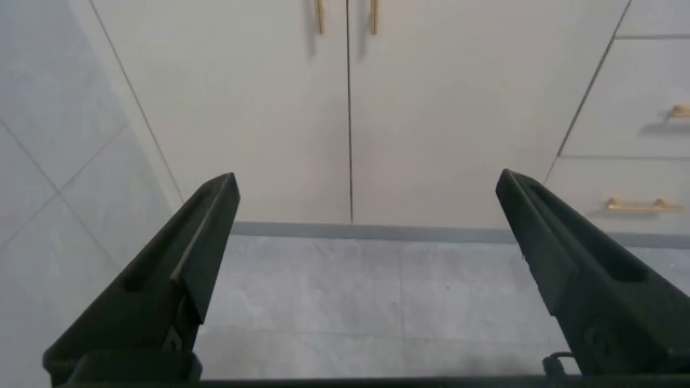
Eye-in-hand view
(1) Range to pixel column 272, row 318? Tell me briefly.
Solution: Measured from the camera, pixel column 272, row 318 is 77.6 centimeters away.
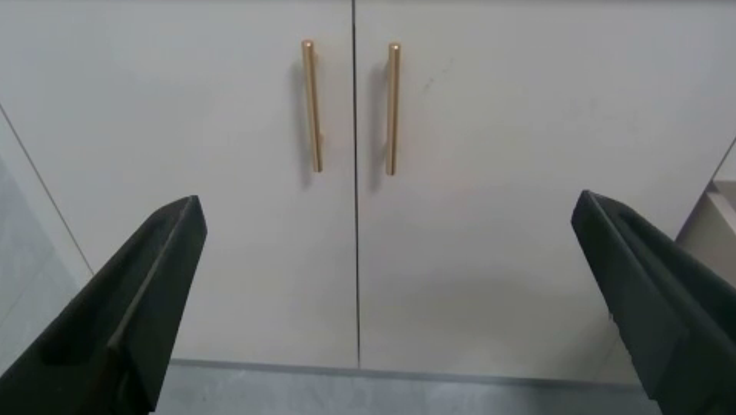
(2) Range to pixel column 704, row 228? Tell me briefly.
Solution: Measured from the camera, pixel column 704, row 228 is 60.6 centimeters away.
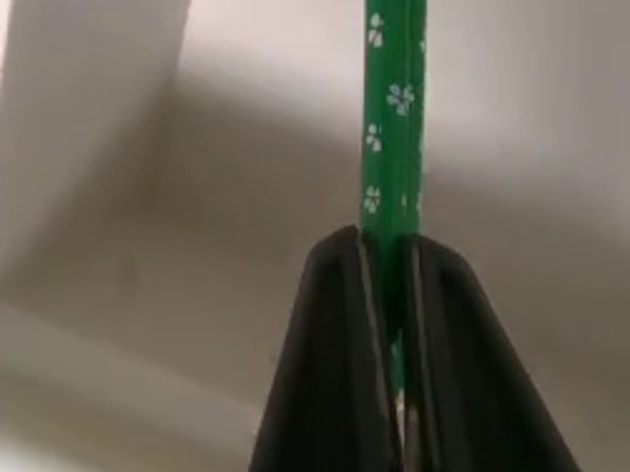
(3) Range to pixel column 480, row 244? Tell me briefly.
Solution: Measured from the camera, pixel column 480, row 244 is 37.6 centimeters away.
